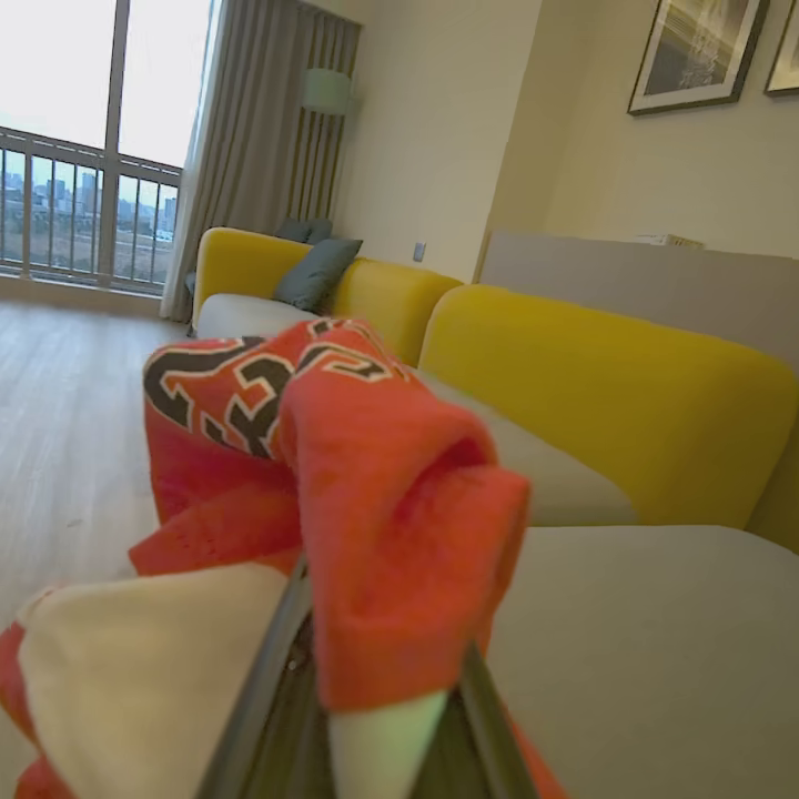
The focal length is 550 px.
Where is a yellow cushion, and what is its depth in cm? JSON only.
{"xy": [664, 403], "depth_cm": 110.6}
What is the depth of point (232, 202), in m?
3.68
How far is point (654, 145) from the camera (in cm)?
204.2
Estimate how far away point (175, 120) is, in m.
3.73
